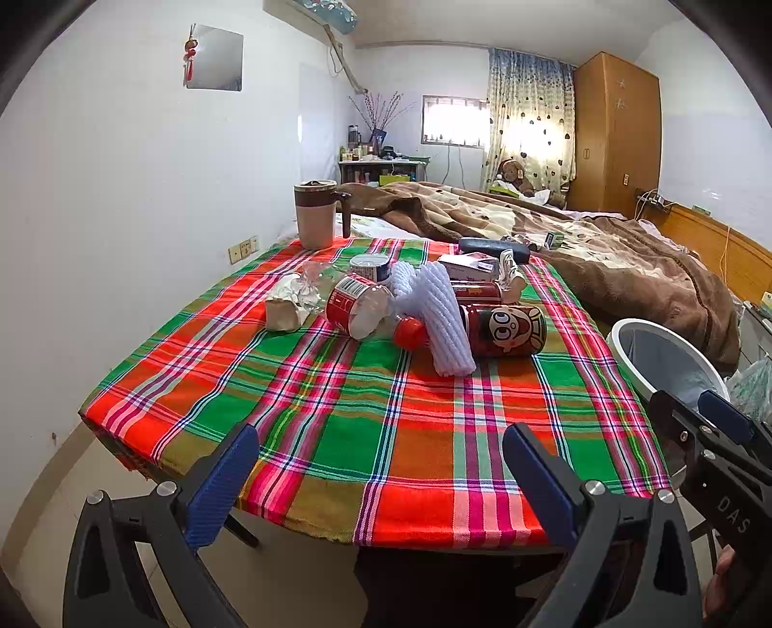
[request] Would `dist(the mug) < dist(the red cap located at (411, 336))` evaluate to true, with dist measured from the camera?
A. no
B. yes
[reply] A
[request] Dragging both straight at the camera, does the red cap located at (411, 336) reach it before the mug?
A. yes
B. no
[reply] A
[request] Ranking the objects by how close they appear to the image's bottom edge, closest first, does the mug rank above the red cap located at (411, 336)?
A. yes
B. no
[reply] B
